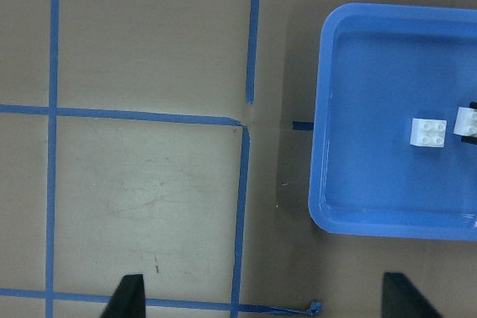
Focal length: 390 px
**how far do the fingers have to go forward to get to the blue tray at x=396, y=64
(A) 0.328 m
(B) 0.162 m**
A

**Lateral shift needed to align the end effector with the blue tray?
(A) 0.180 m left
(B) 0.180 m right**
B

**What vertical offset, in the gripper frame, lies between the blue tray and the gripper's approach axis?
(A) 0.110 m down
(B) 0.110 m up**
B

